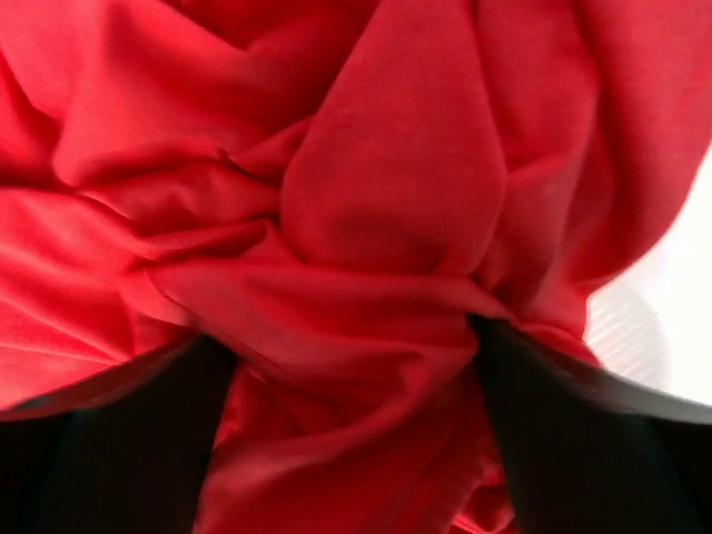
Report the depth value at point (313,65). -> Approx. 3.8 in.
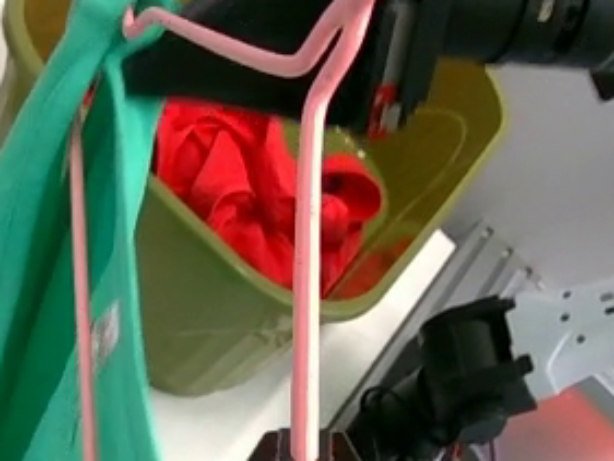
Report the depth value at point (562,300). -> Approx. 22.8 in.
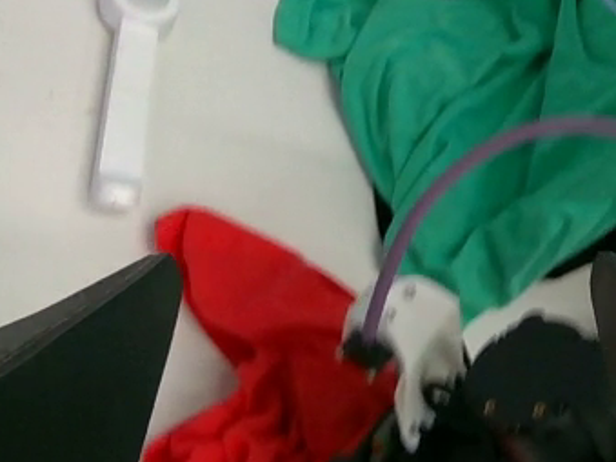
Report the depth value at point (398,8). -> Approx. 25.3 in.
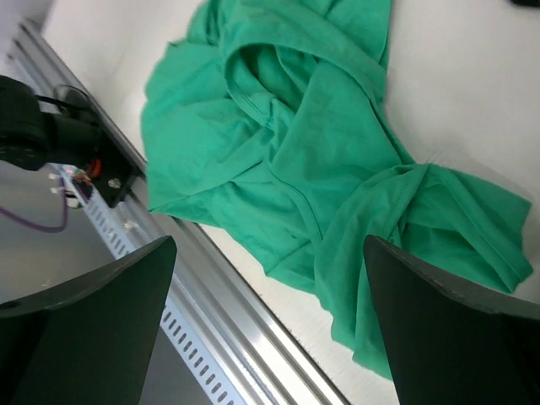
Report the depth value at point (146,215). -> Approx. 16.3 in.
